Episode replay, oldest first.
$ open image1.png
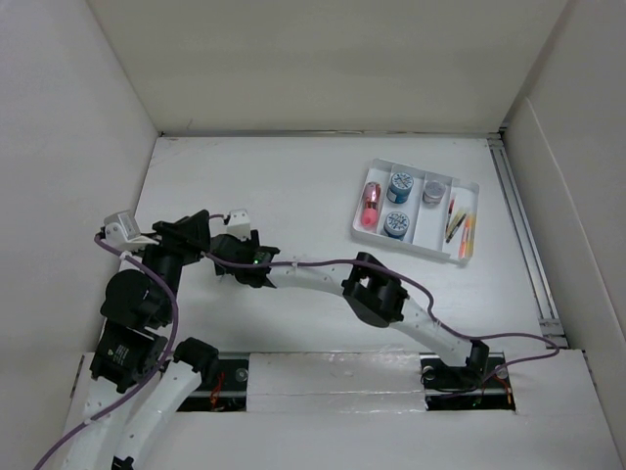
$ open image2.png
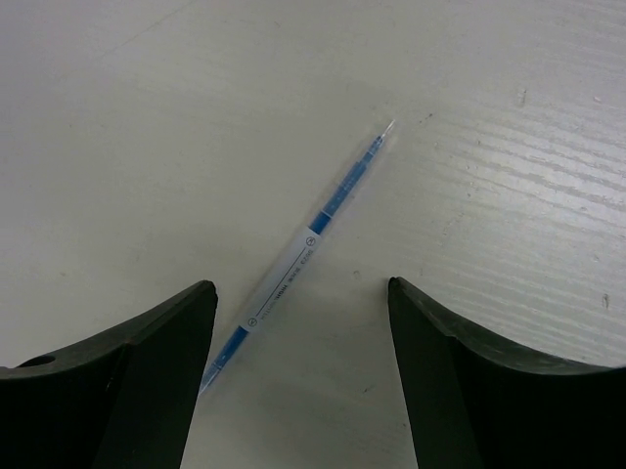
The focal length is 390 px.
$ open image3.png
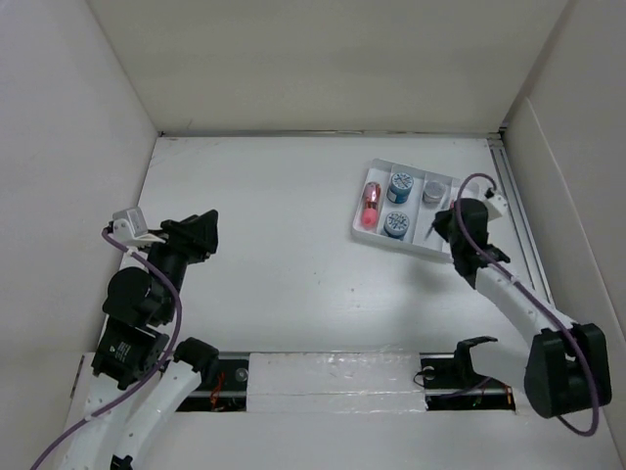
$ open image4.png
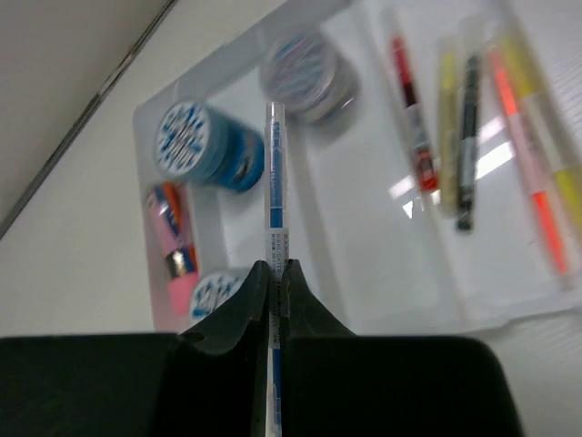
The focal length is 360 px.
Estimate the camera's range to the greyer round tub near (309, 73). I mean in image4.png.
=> 25.0 centimetres
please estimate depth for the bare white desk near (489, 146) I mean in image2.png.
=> 14.4 centimetres
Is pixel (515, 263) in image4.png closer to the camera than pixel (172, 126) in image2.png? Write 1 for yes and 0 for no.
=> 0
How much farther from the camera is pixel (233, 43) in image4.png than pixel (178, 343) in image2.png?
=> 20.1 centimetres
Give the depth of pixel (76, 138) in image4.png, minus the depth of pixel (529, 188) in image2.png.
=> 38.8 centimetres
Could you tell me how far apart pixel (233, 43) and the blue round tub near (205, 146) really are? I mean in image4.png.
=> 11.0 centimetres
